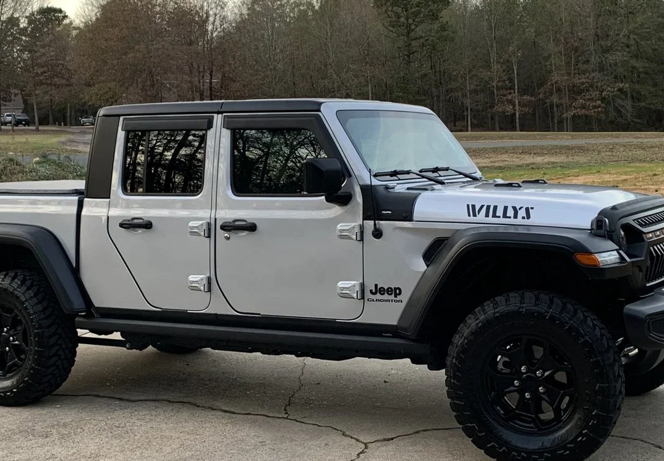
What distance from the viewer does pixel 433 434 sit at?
5.00m

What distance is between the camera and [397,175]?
4963 millimetres

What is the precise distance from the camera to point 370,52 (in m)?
61.8

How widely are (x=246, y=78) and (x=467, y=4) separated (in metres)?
30.4

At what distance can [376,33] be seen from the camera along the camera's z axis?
2461 inches

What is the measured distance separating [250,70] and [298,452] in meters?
45.4

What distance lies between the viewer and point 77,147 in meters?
40.2

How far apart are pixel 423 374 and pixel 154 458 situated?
237cm

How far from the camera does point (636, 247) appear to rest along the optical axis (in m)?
4.44

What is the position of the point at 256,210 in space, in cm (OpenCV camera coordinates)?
(-42, -11, 499)

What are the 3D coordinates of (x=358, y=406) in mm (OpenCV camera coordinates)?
(170, 1110, 5613)

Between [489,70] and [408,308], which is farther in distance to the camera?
[489,70]

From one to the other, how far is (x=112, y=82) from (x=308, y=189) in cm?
4483

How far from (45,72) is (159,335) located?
6788 centimetres

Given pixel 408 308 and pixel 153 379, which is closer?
pixel 408 308

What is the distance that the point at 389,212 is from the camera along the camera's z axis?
183 inches

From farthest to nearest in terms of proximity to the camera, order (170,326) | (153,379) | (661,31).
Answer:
(661,31) > (153,379) > (170,326)

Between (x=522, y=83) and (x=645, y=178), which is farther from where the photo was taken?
(x=522, y=83)

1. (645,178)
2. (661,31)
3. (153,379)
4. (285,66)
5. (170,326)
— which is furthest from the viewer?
(661,31)

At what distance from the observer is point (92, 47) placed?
5012 centimetres

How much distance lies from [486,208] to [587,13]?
65502 mm

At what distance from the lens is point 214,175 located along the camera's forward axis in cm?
516

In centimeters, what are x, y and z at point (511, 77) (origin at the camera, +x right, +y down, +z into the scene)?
(1402, -1198, 7051)
